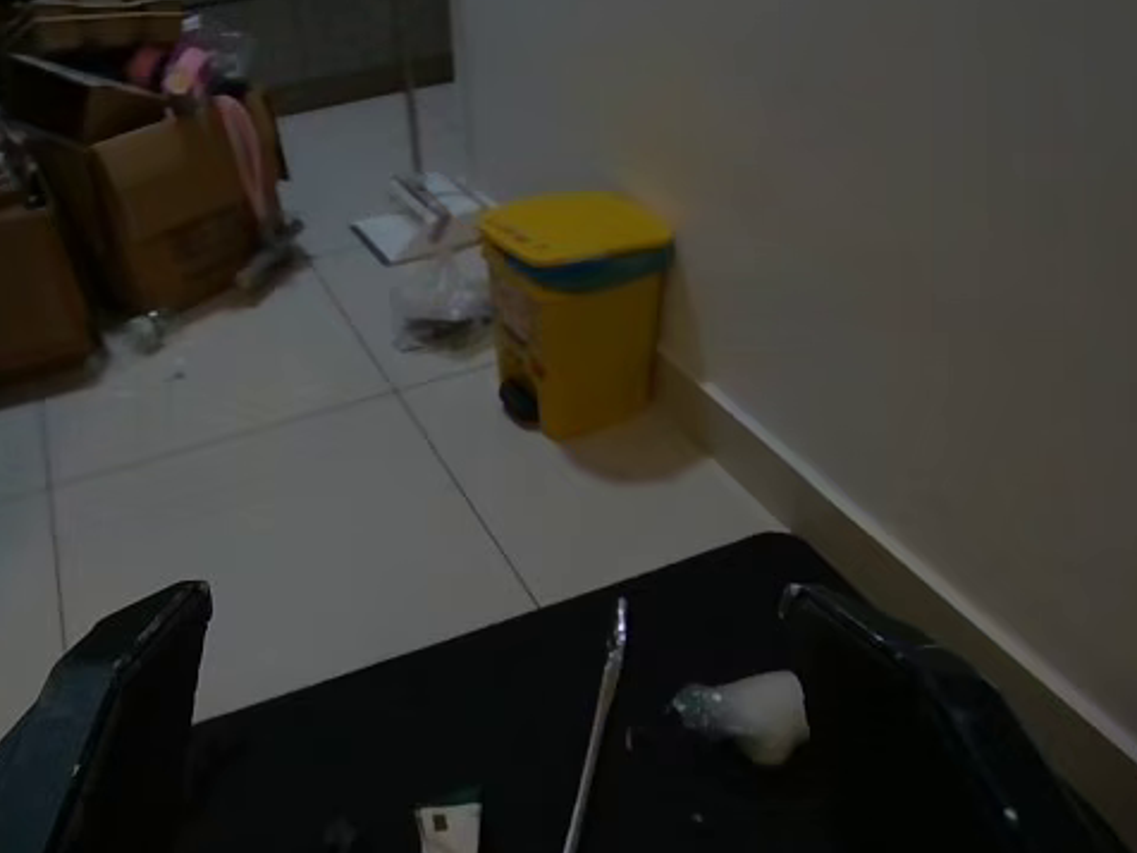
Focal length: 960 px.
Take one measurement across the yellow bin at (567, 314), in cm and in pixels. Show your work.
Real span: about 22.5 cm
Edge pixels: (495, 324), (661, 303)
Apparent span = sqrt((661 - 495)^2 + (324 - 303)^2) = 167 px
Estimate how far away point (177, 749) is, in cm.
9.7
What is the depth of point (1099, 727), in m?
0.81
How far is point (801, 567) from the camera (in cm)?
108.5
